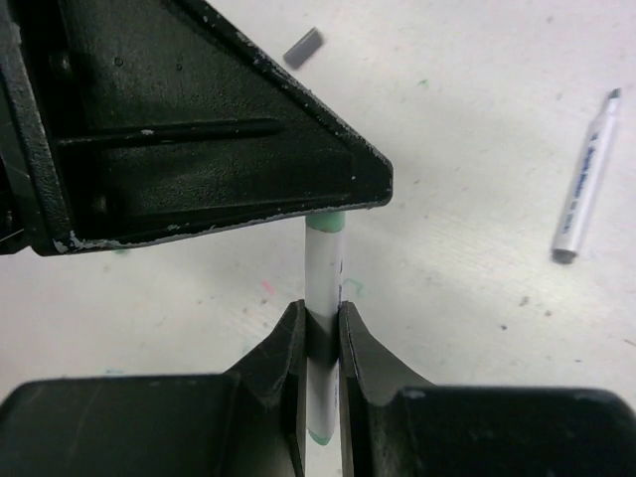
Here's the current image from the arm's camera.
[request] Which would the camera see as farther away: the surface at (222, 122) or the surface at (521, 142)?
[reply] The surface at (521, 142).
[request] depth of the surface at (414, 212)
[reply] 261 millimeters.
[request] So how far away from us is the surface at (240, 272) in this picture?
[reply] 284 millimeters.
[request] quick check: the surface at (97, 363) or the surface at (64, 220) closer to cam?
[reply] The surface at (64, 220).
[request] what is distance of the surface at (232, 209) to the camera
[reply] 101 millimeters.
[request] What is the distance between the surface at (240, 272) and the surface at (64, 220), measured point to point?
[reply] 202 millimeters.
